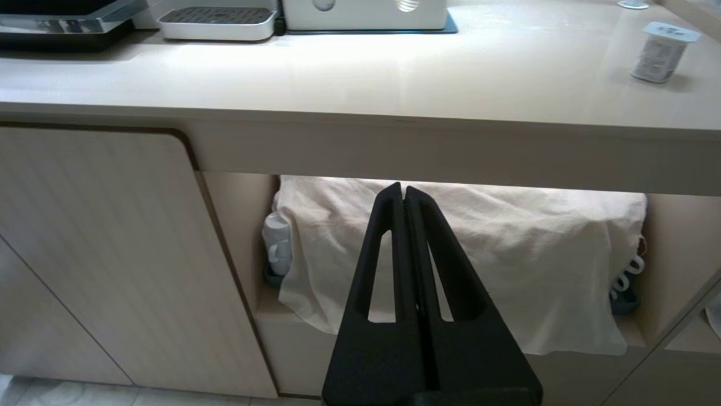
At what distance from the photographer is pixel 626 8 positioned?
0.829 meters

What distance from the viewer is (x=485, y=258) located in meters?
0.802

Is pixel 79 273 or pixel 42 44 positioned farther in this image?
pixel 79 273

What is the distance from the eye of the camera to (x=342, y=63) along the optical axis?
0.626 meters

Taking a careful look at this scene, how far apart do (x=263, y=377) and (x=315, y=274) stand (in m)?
0.362

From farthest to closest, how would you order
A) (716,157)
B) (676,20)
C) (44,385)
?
(44,385) → (676,20) → (716,157)

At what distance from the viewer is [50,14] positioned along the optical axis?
671mm

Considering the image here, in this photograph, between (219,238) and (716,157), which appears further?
(219,238)

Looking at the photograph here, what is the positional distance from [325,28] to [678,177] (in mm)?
584

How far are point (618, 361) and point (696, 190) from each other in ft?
1.588

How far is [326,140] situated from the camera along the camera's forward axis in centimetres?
53.7

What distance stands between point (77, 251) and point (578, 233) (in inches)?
36.48

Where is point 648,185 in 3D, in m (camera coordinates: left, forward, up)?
(-0.384, 0.534, 0.023)

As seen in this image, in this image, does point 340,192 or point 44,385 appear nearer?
point 340,192

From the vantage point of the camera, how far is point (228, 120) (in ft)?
1.746

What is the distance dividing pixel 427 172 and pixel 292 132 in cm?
18.8

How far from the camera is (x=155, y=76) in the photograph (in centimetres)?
59.9

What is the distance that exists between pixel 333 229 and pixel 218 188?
0.259 metres

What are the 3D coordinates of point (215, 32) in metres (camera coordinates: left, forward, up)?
(0.241, 0.692, 0.283)

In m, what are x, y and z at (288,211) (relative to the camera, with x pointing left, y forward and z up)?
(0.147, 0.839, -0.017)

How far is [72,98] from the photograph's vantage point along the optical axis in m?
0.549

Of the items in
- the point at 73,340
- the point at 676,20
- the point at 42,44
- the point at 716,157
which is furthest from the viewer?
the point at 73,340

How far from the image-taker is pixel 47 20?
2.036 feet
